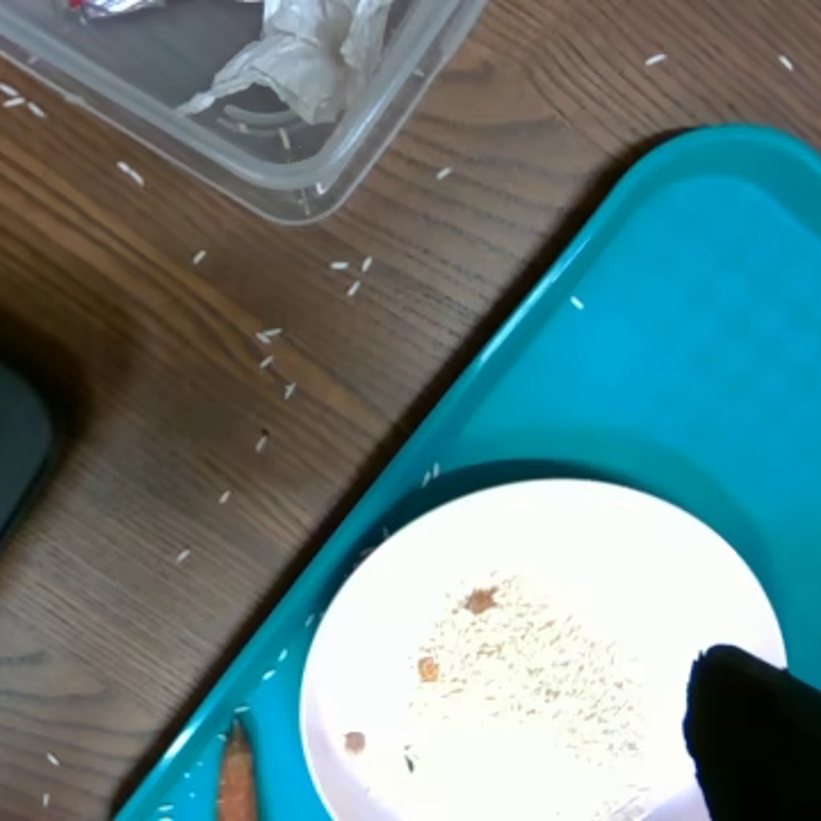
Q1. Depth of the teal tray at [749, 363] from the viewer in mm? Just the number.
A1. 277

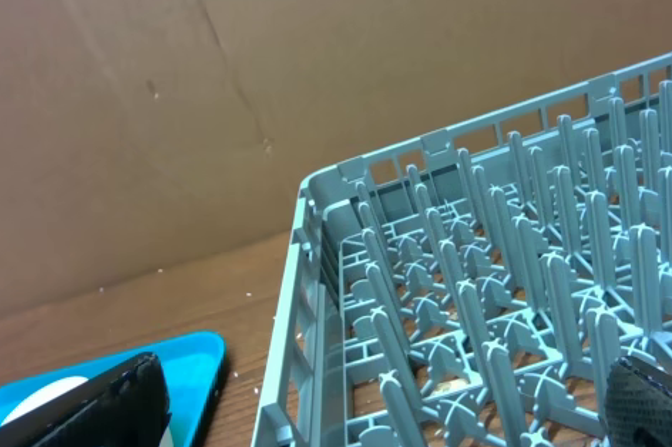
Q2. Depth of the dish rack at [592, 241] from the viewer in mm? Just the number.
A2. 328

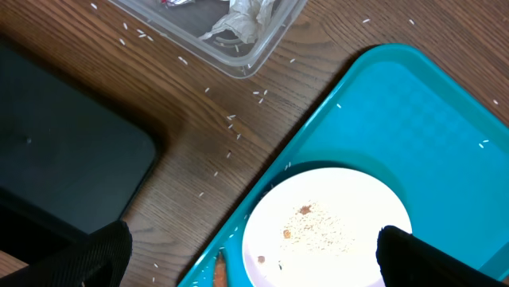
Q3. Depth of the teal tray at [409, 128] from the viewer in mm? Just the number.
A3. 277

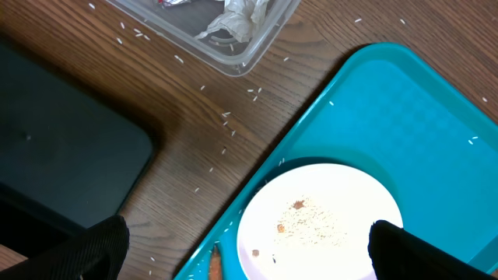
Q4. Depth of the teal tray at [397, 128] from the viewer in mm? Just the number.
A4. 278

